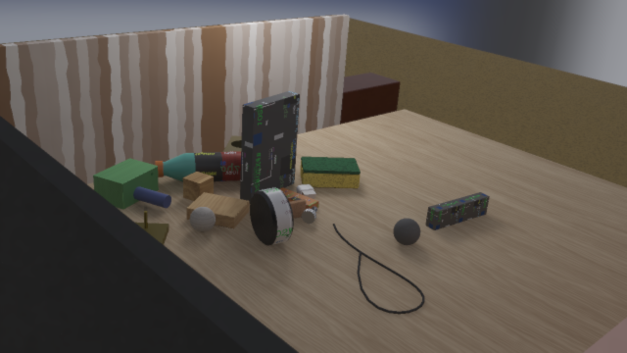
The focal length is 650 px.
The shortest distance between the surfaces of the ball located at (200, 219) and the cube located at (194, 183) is 7.9 centimeters.
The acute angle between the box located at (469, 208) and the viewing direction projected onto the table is 53 degrees.
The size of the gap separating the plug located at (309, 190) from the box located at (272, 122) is 2.4 centimeters.
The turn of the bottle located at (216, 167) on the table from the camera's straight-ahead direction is 73 degrees.
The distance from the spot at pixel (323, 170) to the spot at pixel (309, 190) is 5.5 centimeters.
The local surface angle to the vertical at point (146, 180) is 0 degrees.
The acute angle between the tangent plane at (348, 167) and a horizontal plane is 2 degrees.
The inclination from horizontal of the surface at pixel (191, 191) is 90 degrees.
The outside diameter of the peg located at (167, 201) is 2.2 centimeters.
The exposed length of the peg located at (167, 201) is 6.1 centimeters.
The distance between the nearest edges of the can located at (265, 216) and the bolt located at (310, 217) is 5.9 centimeters.
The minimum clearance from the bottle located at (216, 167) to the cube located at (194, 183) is 1.4 centimeters.
